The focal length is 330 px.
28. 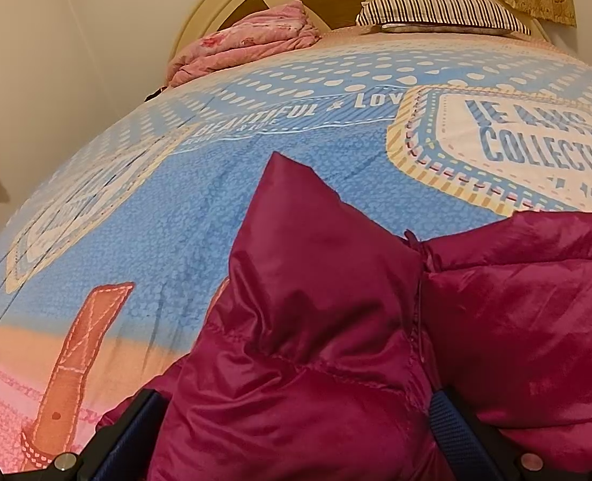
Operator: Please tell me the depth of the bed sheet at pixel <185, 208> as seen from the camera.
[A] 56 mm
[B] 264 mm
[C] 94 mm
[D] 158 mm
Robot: [B]
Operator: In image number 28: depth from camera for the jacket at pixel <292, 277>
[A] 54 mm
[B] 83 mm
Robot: [B]
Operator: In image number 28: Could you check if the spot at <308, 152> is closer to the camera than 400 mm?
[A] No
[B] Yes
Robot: [B]
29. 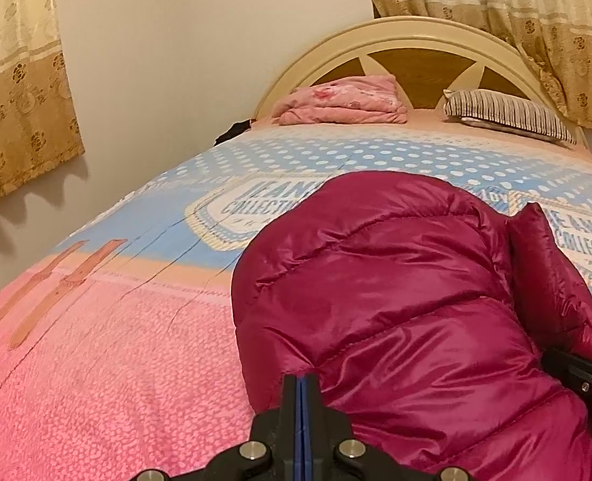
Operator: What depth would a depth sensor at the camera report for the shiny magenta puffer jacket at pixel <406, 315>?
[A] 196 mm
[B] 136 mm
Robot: [B]
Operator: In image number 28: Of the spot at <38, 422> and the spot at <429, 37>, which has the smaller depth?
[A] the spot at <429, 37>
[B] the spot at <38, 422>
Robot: [B]
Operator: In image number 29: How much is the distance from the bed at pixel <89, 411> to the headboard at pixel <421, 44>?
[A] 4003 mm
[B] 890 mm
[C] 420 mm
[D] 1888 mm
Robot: [D]
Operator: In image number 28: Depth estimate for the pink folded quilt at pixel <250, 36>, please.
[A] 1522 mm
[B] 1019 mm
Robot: [B]
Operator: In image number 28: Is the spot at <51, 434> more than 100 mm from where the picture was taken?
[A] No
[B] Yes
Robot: [B]
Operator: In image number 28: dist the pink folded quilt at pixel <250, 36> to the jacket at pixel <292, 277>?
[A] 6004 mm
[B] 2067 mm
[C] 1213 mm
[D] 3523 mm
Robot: [C]
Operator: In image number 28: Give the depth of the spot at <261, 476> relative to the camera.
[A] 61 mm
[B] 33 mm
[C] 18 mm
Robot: [A]
